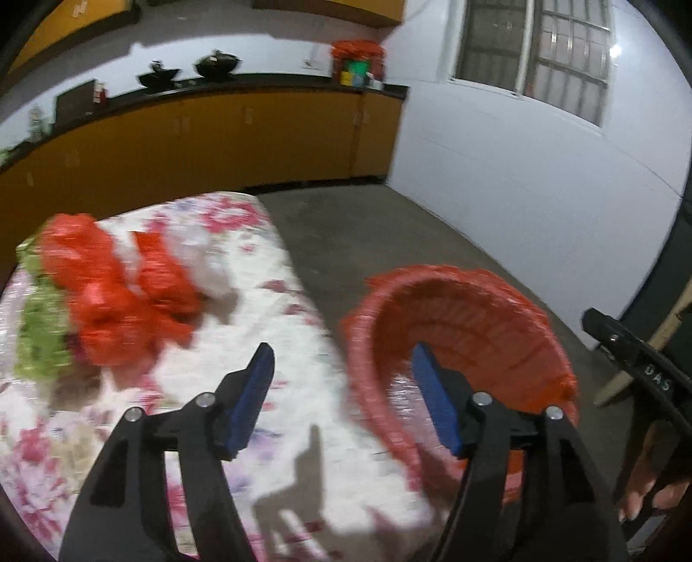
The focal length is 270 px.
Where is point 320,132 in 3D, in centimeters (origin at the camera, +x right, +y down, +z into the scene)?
(-15.7, -99.0, 155.8)

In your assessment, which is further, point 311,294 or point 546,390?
point 311,294

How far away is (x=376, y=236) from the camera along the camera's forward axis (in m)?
1.42

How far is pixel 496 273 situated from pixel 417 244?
0.48 meters

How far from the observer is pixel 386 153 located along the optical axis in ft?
6.22

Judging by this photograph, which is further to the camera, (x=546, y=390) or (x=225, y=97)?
(x=225, y=97)

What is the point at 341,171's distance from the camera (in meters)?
1.84

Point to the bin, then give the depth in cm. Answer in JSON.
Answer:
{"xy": [467, 320], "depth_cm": 35.9}

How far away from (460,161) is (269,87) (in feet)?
4.10

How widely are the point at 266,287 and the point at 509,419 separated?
9.86 inches

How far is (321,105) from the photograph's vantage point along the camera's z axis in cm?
142.8

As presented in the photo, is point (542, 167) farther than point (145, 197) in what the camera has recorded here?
No

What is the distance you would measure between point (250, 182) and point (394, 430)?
5.593ft

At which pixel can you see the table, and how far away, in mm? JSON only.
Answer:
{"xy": [302, 411], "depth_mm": 175}

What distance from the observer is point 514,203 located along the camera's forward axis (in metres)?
1.19

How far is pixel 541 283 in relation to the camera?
1141mm

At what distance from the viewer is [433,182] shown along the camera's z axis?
1.67 m

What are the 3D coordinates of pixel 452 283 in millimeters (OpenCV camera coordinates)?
(144, 2, 336)

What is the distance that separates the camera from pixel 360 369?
0.21 m
